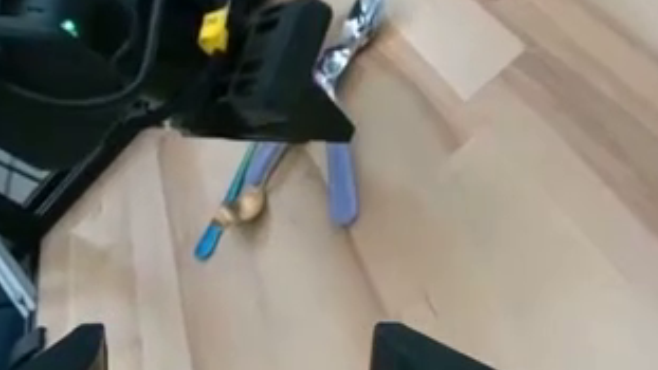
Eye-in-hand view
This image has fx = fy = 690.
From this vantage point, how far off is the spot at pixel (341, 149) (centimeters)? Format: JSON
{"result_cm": 45.1}
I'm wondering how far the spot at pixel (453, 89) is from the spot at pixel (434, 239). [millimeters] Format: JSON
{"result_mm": 99}
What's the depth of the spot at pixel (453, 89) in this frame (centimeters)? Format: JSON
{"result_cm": 42.2}
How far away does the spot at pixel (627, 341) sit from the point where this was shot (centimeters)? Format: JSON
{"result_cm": 28.3}
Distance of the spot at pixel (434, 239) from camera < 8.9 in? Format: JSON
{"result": false}
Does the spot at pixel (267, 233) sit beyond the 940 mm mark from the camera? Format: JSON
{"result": false}
